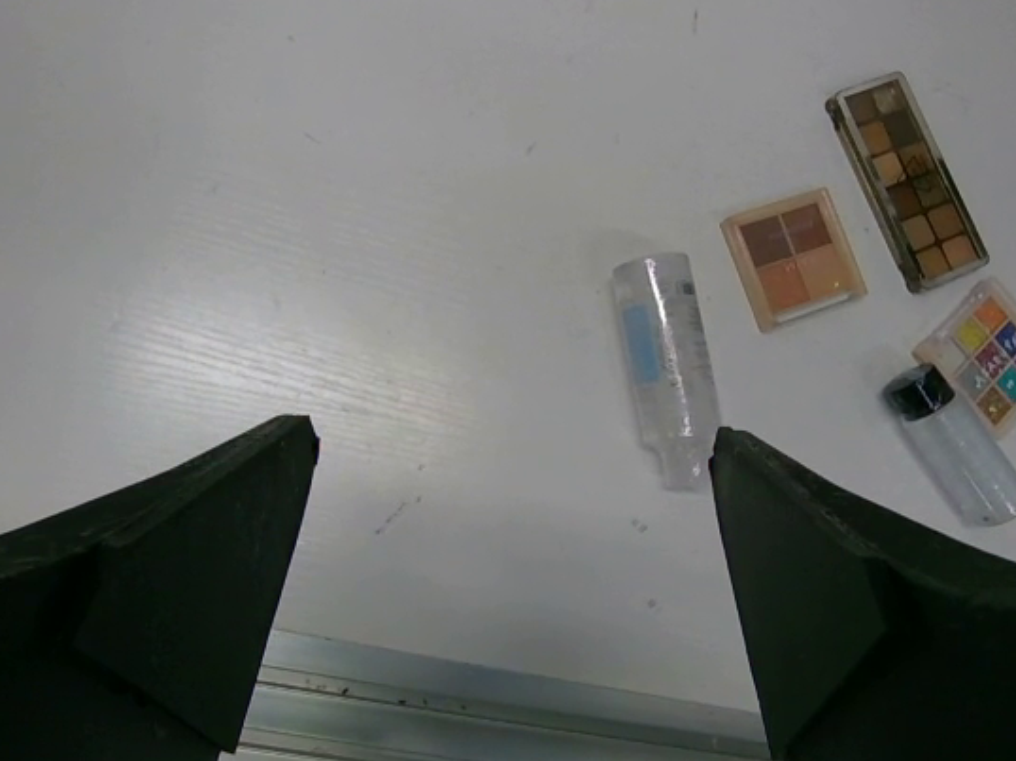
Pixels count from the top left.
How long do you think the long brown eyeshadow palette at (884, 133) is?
Roughly 12.7 centimetres
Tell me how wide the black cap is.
Roughly 3.1 centimetres
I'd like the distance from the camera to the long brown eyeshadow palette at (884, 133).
Roughly 44.3 centimetres
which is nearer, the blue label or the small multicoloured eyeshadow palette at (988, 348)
The blue label
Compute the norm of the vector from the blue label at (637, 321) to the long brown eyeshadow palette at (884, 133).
Roughly 20.8 centimetres
